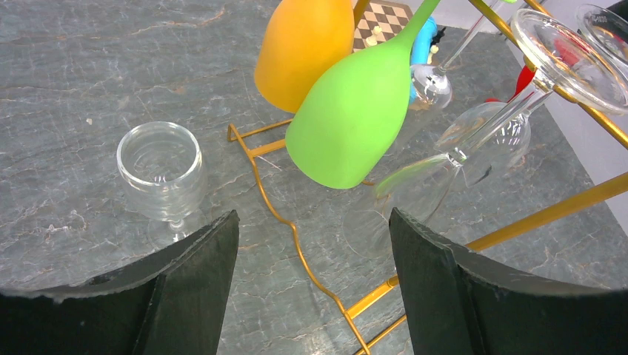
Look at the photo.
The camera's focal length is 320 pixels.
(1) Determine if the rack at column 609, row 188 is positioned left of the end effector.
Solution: Nope
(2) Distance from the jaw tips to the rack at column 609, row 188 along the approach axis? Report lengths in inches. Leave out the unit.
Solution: 1.5
